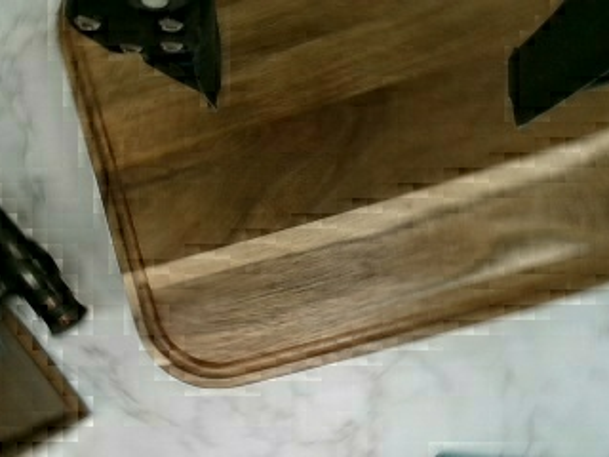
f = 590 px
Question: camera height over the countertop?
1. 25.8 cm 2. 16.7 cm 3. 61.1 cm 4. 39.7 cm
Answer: 4

